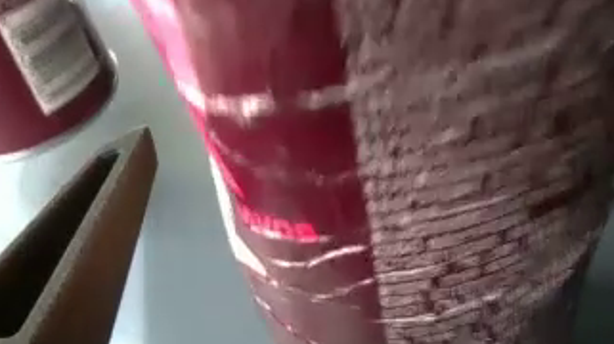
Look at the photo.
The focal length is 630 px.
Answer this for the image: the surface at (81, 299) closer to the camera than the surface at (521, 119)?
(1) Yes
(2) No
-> (2) No
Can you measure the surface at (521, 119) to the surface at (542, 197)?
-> 0.013 m
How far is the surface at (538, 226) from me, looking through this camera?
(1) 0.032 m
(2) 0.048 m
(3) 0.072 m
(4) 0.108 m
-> (3) 0.072 m
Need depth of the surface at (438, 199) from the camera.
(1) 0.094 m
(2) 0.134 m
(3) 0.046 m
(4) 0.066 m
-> (4) 0.066 m
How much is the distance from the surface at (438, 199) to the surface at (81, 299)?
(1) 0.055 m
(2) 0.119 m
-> (1) 0.055 m
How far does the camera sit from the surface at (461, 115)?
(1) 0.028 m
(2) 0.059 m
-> (2) 0.059 m
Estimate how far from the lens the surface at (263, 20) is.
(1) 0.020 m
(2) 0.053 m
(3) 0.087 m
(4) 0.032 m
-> (2) 0.053 m
